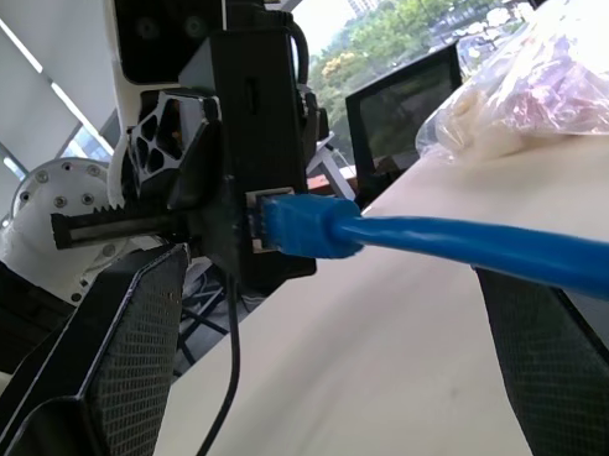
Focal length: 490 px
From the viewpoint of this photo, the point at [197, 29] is 0.18 m away.
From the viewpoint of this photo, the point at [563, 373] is 0.07 m away.
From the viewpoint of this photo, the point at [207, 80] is 0.12 m away.
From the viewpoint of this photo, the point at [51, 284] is 0.21 m away.
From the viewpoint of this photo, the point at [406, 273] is 0.43 m away.
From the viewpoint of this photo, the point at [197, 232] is 0.15 m away.
